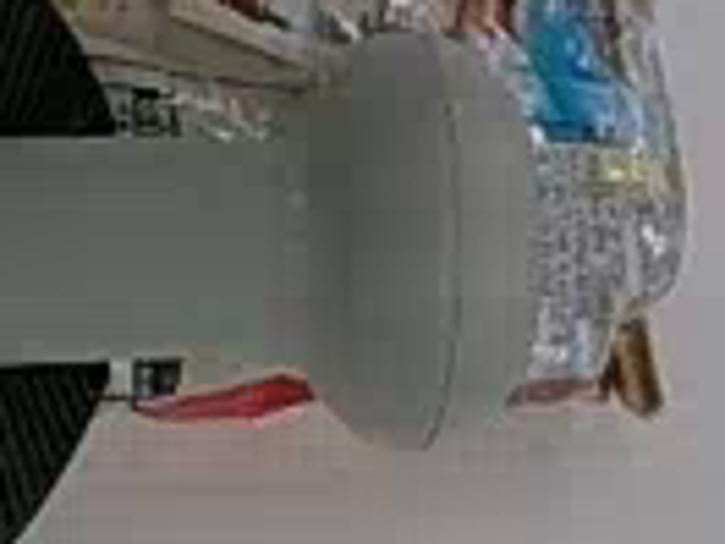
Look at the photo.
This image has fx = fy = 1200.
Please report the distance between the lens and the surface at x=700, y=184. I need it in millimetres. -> 400 mm
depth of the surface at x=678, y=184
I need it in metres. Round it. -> 0.31 m
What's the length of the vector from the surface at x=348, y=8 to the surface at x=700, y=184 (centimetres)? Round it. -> 19 cm
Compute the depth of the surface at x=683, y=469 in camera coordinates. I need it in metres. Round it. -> 0.36 m
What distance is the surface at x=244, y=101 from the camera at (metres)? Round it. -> 0.24 m
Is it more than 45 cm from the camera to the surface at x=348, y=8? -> No
